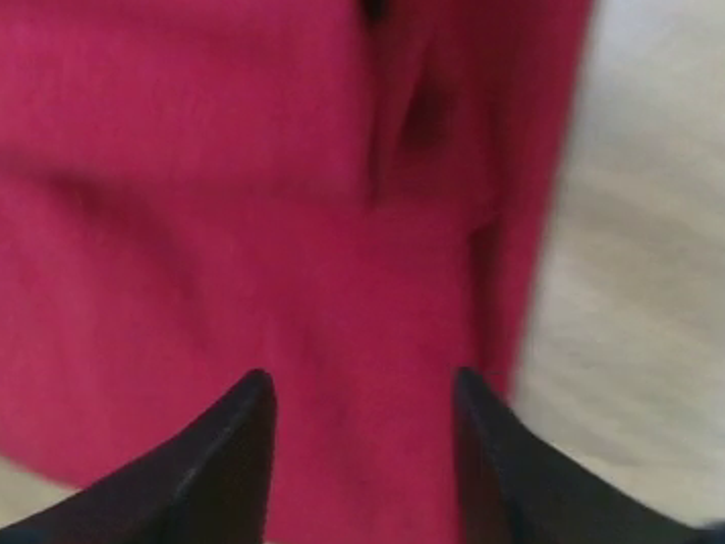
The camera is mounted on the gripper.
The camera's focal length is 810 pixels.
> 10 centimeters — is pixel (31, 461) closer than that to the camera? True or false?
False.
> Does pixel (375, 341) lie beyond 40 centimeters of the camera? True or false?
False.
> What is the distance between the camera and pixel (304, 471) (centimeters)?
Approximately 24.8 centimeters.
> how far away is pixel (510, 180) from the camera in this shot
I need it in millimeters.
Approximately 202 millimeters.
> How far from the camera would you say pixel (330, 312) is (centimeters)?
Approximately 23.1 centimeters.
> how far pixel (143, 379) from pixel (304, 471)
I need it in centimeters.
Approximately 6.3 centimeters.
